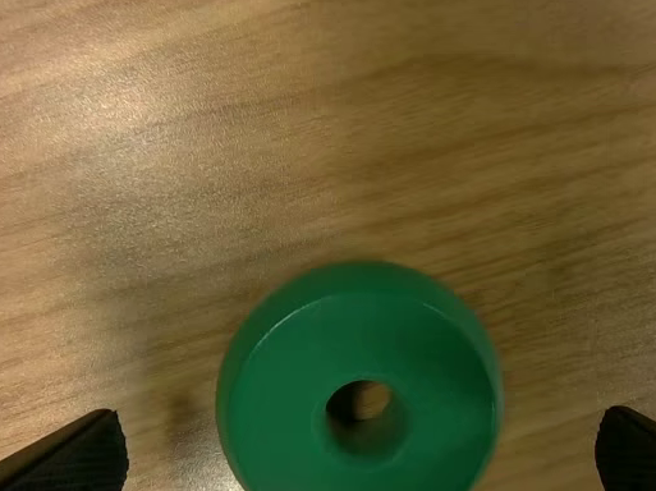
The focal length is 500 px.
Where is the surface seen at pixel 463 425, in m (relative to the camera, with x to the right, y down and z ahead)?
(0.026, 0.034, 0.092)

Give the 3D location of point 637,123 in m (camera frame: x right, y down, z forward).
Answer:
(0.068, -0.027, 0.106)

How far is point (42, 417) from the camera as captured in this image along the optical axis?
0.110m

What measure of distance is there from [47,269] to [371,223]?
69 mm

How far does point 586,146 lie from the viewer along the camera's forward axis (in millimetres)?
107

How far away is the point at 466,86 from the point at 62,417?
0.369 ft

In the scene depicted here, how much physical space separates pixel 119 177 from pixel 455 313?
7.3cm

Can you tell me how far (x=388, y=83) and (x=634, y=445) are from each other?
0.260 feet

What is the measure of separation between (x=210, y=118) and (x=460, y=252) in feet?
0.197

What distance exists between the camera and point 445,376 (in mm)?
91

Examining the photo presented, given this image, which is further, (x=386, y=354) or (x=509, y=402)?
(x=509, y=402)

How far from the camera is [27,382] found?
0.109 m

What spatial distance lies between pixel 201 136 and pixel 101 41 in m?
0.027

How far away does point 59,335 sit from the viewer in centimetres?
10.8

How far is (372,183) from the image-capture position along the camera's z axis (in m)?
0.107

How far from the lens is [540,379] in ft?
0.363

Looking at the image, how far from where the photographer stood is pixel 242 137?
0.105 meters

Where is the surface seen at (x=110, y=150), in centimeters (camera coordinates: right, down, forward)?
(-4.4, -1.9, 10.5)

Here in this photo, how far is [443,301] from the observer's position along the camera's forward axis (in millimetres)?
92
